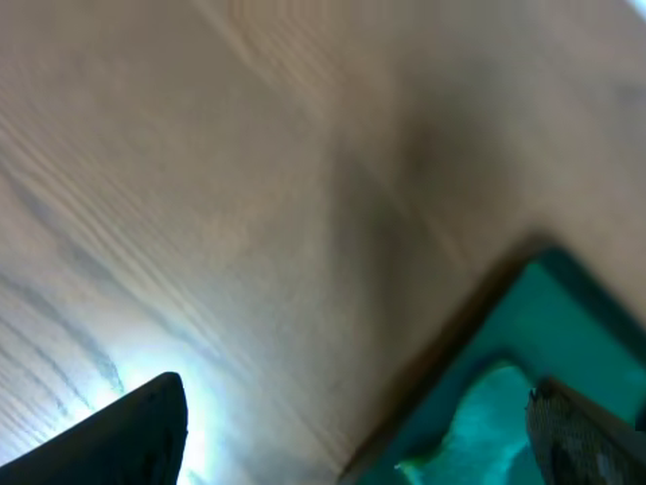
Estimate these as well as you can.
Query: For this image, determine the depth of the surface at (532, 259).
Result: It's roughly 359 mm from the lens.
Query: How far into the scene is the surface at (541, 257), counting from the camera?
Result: The depth is 354 mm.
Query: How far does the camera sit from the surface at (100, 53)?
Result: Its depth is about 344 mm.
